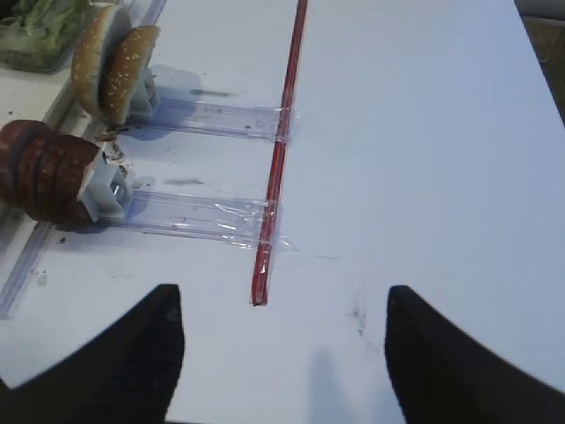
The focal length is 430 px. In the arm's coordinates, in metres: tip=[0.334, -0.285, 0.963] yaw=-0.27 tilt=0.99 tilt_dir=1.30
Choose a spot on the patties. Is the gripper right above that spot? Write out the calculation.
Patties: pixel (44, 172)
Where the gripper would land: (280, 417)
Offset right in the picture ~ -0.153 m
Offset up in the picture ~ 0.133 m
Picture right, in the arm's axes = (cos(yaw), sin(yaw)) = (cos(-0.27), sin(-0.27)) = (0.964, -0.267)
Picture up, in the arm's axes = (-sin(yaw), cos(yaw)) = (0.267, 0.964)
Move = offset right * picture right + offset up * picture up = -0.153 * (0.964, -0.267) + 0.133 * (0.267, 0.964) = (-0.112, 0.169) m
New position = tip + move = (0.334, -0.285) + (-0.112, 0.169) = (0.222, -0.116) m
Length of the move = sqrt((-0.112)**2 + 0.169**2) = 0.203 m
Lined up (within 0.02 m)? 0.203 >= 0.02, so no
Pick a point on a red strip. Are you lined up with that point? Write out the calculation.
Red strip: pixel (278, 150)
Where the gripper would land: (280, 417)
Offset right in the picture ~ -0.002 m
Offset up in the picture ~ 0.211 m
Picture right, in the arm's axes = (cos(yaw), sin(yaw)) = (cos(-0.27), sin(-0.27)) = (0.964, -0.267)
Picture up, in the arm's axes = (-sin(yaw), cos(yaw)) = (0.267, 0.964)
Move = offset right * picture right + offset up * picture up = -0.002 * (0.964, -0.267) + 0.211 * (0.267, 0.964) = (0.054, 0.204) m
New position = tip + move = (0.334, -0.285) + (0.054, 0.204) = (0.388, -0.081) m
Length of the move = sqrt(0.054**2 + 0.204**2) = 0.211 m
Lined up (within 0.02 m)? 0.211 >= 0.02, so no
